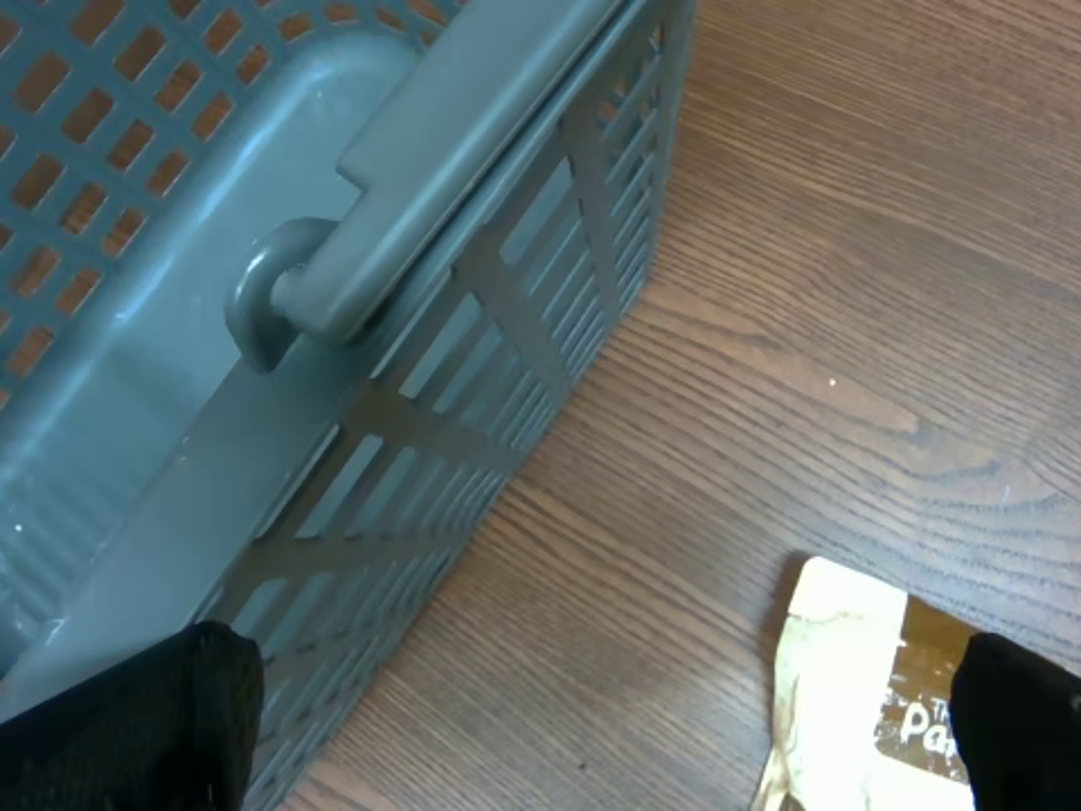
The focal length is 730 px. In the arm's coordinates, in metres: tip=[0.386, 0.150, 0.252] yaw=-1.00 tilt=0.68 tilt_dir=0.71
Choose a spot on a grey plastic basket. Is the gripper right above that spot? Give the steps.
Grey plastic basket: pixel (320, 190)
Where the gripper would land: (654, 596)
Error right in the image ≈ -0.174 m
Error up in the image ≈ 0.207 m
Image right, in the arm's axes = (cos(yaw), sin(yaw)) = (cos(-1.00), sin(-1.00)) = (0.540, -0.841)
Image up, in the arm's axes = (-sin(yaw), cos(yaw)) = (0.841, 0.540)
Move = error right × image right + error up × image up = -0.174 × (0.540, -0.841) + 0.207 × (0.841, 0.540) = (0.080, 0.258) m
Target = tip + move = (0.386, 0.150) + (0.080, 0.258) = (0.466, 0.408) m
Distance to move = √(0.080² + 0.258²) = 0.270 m
Lined up (within 0.02 m)? 0.270 ≥ 0.02, so no
